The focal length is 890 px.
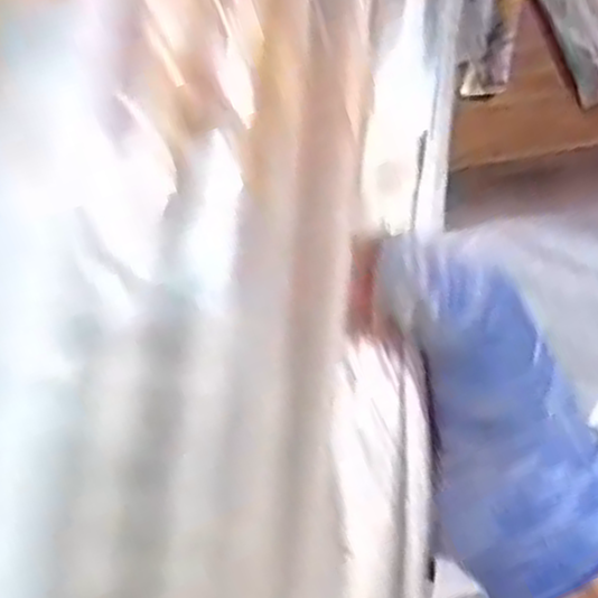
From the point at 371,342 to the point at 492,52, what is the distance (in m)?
0.452

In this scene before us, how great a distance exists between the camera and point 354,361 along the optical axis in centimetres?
20.6

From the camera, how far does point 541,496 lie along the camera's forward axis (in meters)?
0.223

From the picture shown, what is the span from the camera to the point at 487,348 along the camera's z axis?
0.207 m

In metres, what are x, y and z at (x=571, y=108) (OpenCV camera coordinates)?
(0.177, -0.123, 0.573)

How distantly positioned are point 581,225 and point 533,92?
0.099m

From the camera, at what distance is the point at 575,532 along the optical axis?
0.224 meters

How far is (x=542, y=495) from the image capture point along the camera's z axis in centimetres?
22.3

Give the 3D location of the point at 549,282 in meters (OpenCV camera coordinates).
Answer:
(0.168, -0.011, 0.583)

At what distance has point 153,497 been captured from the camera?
12.0 cm

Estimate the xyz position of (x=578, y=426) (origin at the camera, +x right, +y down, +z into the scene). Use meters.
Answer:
(0.073, 0.033, 0.225)

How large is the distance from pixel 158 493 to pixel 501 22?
1.873 ft

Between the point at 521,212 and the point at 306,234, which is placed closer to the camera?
the point at 306,234

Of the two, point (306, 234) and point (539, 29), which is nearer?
point (306, 234)

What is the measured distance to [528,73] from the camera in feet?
1.955

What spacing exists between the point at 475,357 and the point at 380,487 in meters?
0.038

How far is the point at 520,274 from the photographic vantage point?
59.1 centimetres

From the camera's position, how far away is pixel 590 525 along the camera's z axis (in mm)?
224

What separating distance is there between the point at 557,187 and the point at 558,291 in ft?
0.338

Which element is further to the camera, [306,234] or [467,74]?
[467,74]

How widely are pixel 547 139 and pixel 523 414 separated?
0.382m
